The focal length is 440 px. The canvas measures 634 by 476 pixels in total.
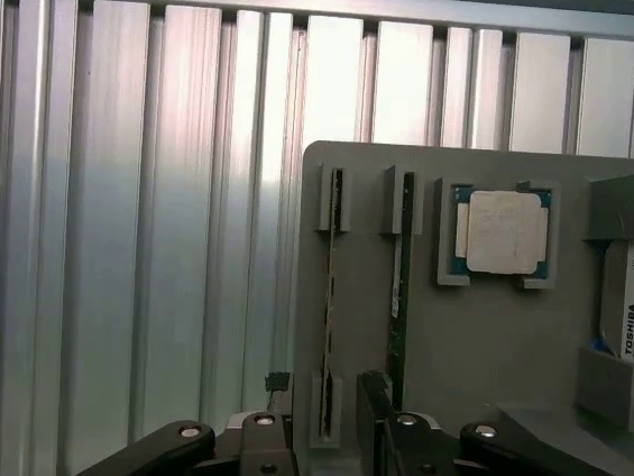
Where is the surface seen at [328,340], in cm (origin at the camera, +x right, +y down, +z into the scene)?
(0.6, 5.4, 23.1)

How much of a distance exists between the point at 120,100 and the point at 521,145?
0.744 ft

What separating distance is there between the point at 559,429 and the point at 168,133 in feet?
0.85

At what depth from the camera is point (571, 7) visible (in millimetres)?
260

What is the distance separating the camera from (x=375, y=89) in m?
0.25

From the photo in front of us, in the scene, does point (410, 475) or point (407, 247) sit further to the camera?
point (407, 247)

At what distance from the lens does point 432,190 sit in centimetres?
24.5

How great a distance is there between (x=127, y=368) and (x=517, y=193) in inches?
9.16

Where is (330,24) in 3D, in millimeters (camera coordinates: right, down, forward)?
(7, -120, 249)

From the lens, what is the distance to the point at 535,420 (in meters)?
0.23

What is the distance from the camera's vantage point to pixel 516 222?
0.23 m

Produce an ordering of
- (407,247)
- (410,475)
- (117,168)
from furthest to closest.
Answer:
1. (117,168)
2. (407,247)
3. (410,475)

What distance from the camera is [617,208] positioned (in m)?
0.23

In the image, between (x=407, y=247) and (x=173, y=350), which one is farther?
(x=173, y=350)

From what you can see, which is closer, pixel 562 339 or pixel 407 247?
pixel 407 247

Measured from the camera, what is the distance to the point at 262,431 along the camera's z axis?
3.94 inches

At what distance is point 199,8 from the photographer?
0.802 ft

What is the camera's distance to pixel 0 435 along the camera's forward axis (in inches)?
9.35

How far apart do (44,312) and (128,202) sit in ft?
0.26

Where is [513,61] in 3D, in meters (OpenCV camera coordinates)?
(0.113, -0.102, 0.259)

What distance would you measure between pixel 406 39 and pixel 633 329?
19.2 centimetres

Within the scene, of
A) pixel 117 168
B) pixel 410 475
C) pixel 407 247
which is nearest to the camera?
pixel 410 475

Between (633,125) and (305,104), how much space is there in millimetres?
191
